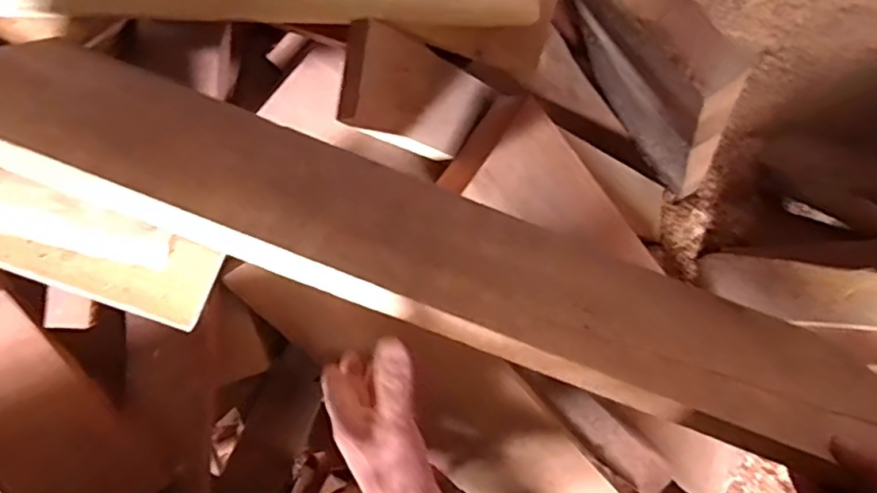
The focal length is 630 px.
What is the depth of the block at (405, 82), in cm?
82.4
